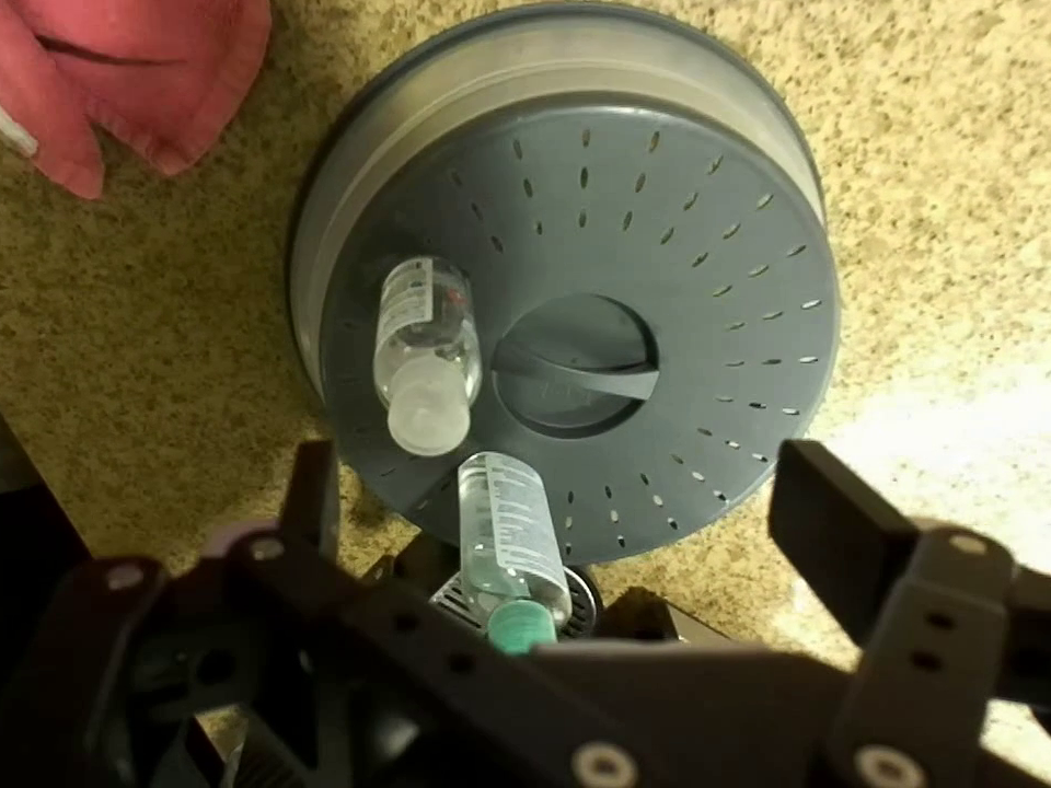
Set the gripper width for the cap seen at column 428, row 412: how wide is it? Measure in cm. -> 2.3 cm
